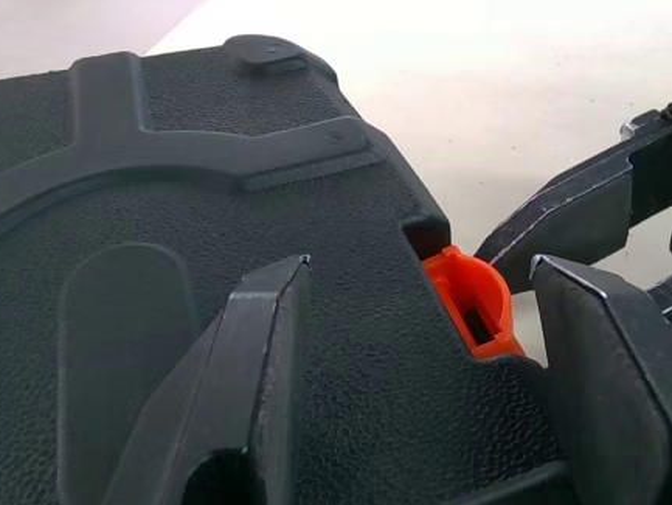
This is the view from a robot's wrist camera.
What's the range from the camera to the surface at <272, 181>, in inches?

5.2 in.

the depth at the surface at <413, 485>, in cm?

Its depth is about 8.3 cm.

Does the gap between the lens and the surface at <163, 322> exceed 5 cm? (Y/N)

Y

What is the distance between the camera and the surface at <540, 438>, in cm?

Close to 8.5 cm.

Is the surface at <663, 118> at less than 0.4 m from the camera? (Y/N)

Y

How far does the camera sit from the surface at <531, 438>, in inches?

I'd estimate 3.3 in.

